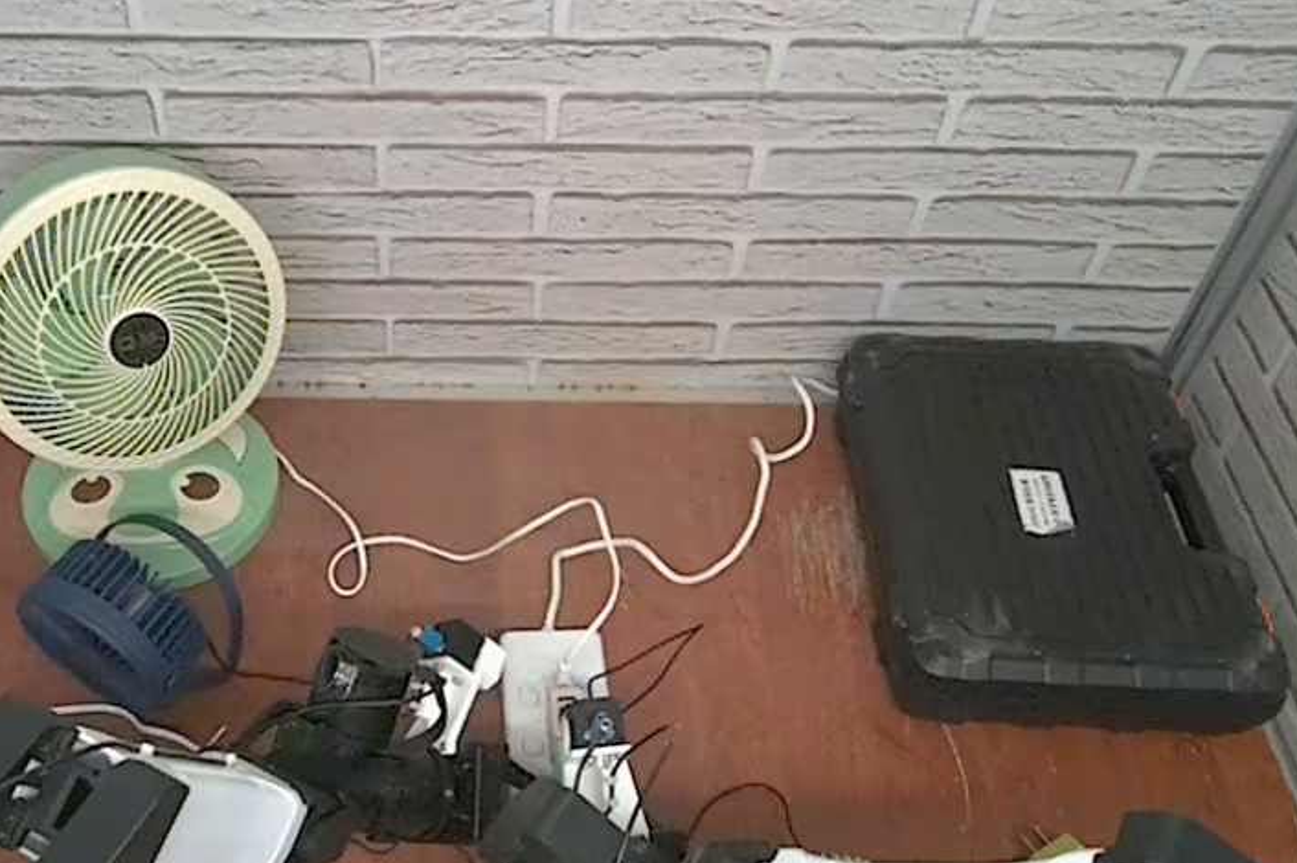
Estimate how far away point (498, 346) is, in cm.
122.7
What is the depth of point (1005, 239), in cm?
114.2
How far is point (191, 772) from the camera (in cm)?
63.3
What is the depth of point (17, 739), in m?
0.547
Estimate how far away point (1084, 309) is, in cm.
118.9
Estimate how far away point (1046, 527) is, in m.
1.044
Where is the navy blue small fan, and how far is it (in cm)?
(112, 628), 92.3 cm
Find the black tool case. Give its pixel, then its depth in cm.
(1046, 544), 103.7 cm
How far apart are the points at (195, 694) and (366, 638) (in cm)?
25.4
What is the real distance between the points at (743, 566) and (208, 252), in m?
0.502
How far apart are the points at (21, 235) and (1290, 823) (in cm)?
98.7
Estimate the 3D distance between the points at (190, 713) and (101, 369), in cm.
26.6
